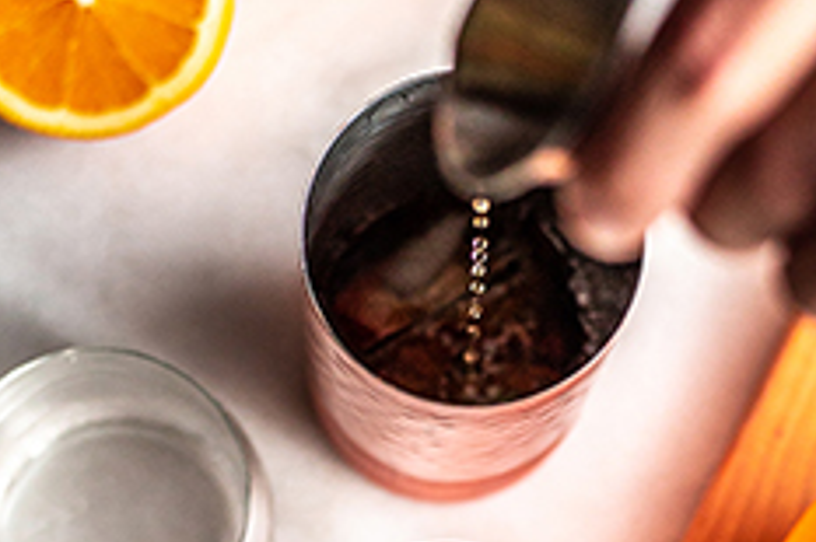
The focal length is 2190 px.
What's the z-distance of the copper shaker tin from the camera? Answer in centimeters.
54.7 centimetres.

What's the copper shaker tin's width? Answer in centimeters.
8.6 centimetres.

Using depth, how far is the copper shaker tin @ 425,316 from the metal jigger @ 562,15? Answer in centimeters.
11.3 centimetres.

